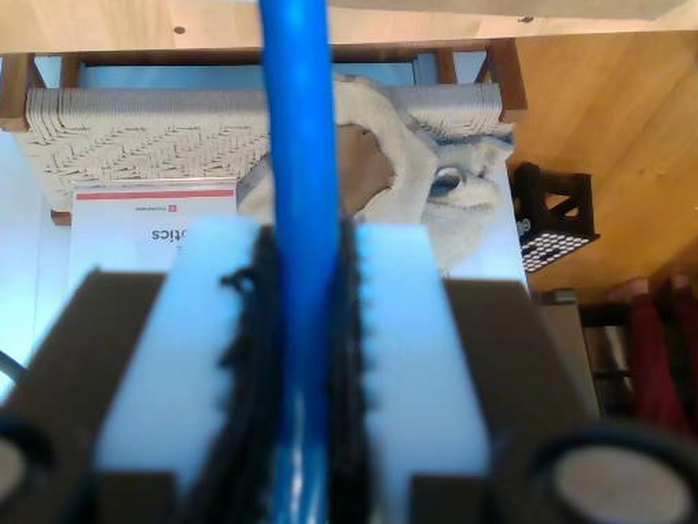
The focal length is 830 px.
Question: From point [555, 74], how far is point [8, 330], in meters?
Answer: Straight line: 1.377 m.

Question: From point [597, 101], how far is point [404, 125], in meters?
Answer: Straight line: 0.894 m.

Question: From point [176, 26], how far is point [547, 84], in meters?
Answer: Straight line: 1.650 m.

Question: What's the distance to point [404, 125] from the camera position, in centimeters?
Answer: About 148.5 cm.

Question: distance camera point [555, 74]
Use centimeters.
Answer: It's 206.0 cm away.

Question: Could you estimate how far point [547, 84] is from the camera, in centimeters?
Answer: Around 209.2 cm.

